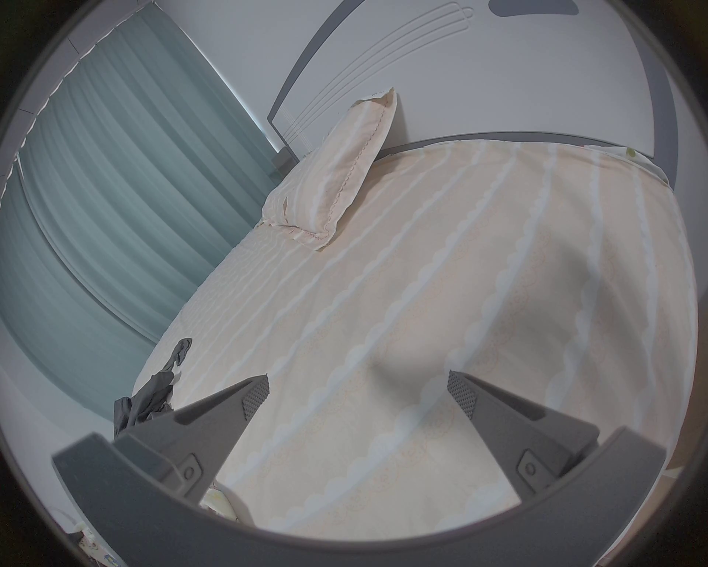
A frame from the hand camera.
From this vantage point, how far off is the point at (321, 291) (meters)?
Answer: 0.270 m.
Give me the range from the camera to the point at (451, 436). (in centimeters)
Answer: 9.9 cm.
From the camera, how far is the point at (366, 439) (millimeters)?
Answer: 125 mm.
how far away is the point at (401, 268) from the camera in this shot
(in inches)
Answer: 8.7 in.
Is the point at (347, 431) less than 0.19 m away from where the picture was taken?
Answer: Yes.
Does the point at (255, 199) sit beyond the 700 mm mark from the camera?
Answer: Yes.
